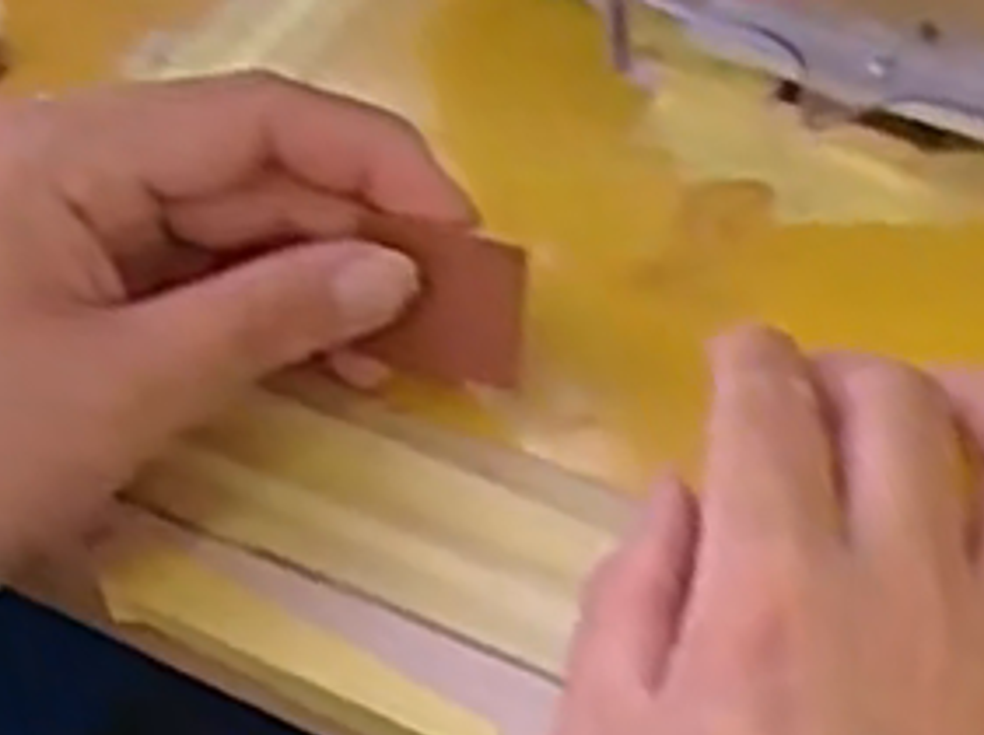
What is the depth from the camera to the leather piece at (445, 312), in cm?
45.1
